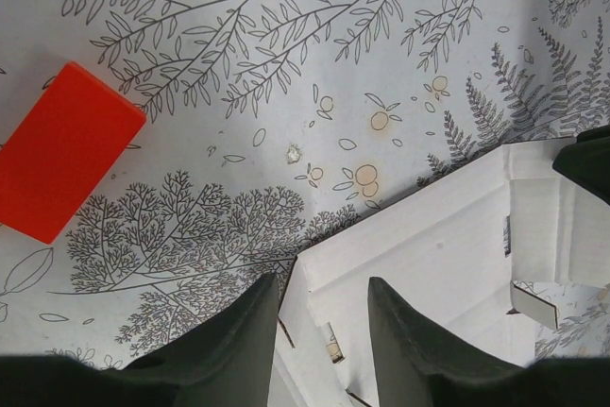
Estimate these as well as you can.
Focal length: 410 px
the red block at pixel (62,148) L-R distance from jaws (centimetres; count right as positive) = -7.6
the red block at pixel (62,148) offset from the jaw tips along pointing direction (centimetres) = 1.2
